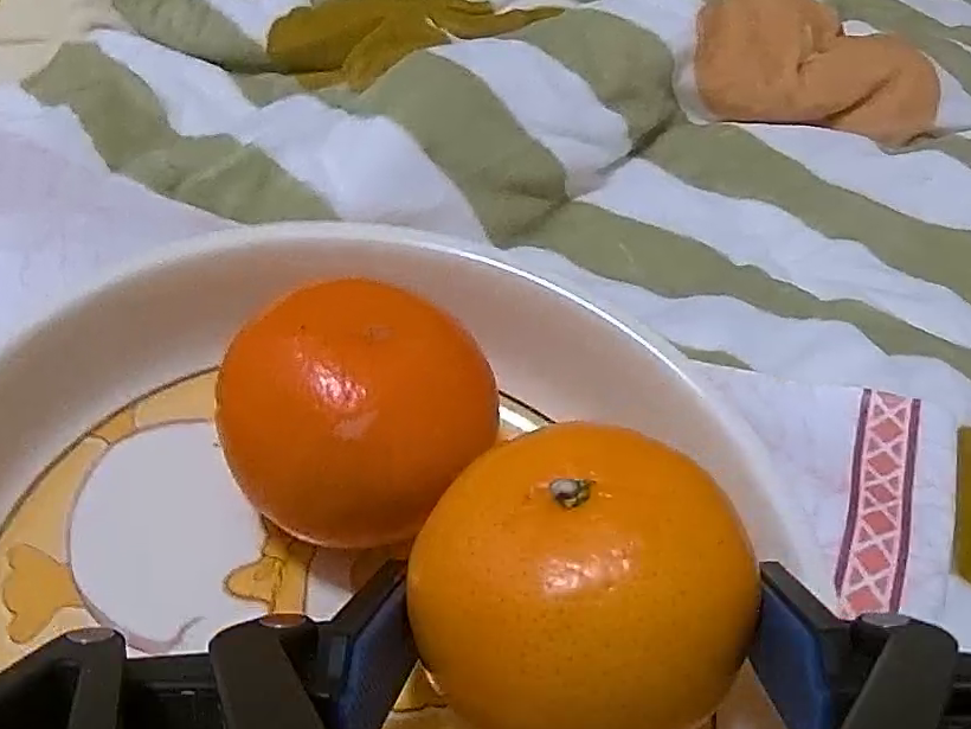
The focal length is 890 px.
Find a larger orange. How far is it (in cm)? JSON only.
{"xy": [580, 579], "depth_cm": 11.3}
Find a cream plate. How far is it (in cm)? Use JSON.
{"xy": [68, 492], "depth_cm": 17.8}
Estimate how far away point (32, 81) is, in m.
0.561
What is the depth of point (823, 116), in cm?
66.4
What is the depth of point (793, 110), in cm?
65.5
